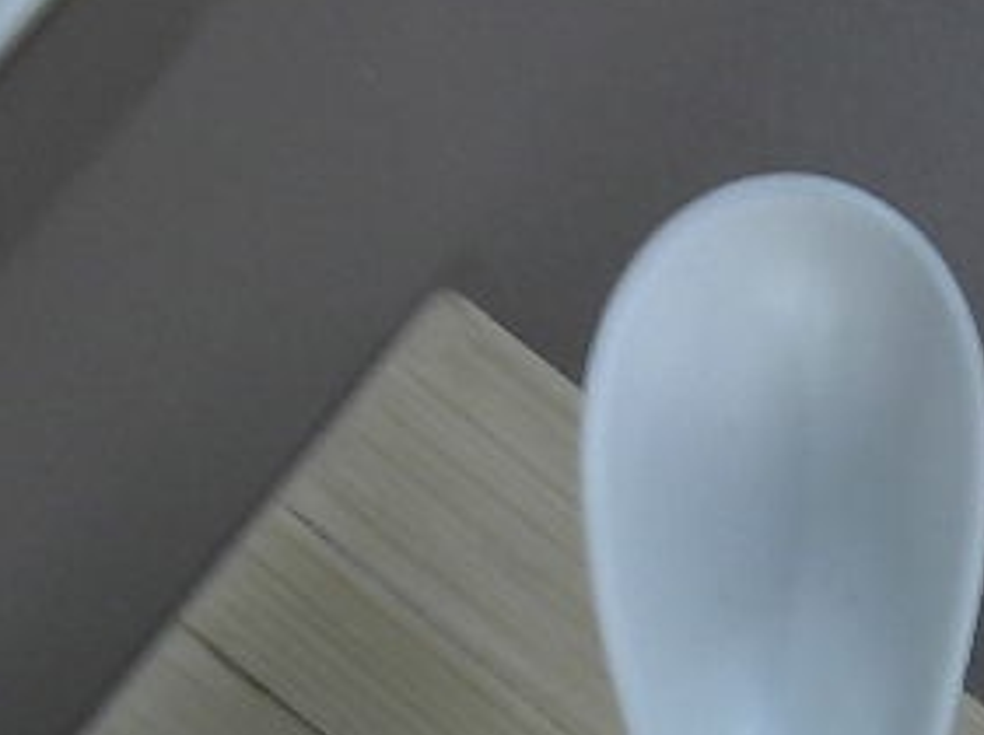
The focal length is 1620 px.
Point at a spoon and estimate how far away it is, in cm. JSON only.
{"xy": [789, 428], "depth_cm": 15.8}
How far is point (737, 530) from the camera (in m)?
0.155
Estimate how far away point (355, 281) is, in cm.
25.8
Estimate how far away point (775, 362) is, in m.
0.160
